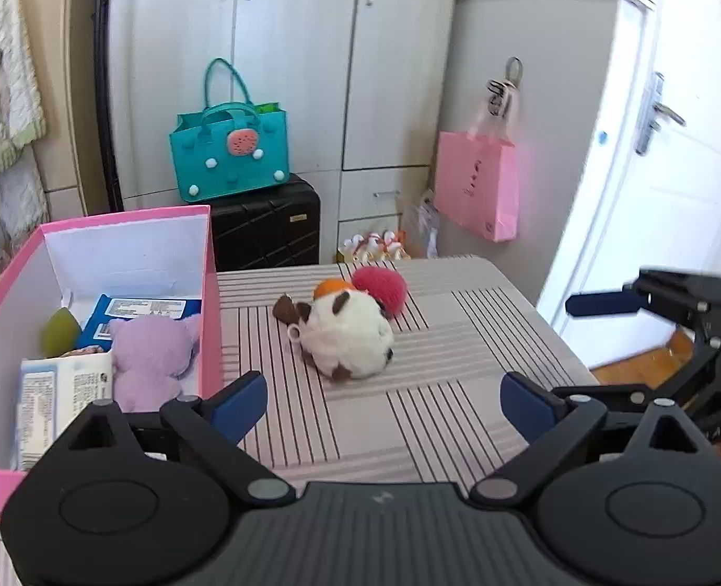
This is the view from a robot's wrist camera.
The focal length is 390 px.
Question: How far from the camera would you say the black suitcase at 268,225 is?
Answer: 986 millimeters.

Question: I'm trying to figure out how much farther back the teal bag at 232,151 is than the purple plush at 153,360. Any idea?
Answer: 571 millimeters.

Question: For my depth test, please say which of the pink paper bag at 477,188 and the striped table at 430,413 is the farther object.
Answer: The pink paper bag.

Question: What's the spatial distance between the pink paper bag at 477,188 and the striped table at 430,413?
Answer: 835 millimeters.

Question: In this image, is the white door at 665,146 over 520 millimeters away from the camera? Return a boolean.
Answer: True

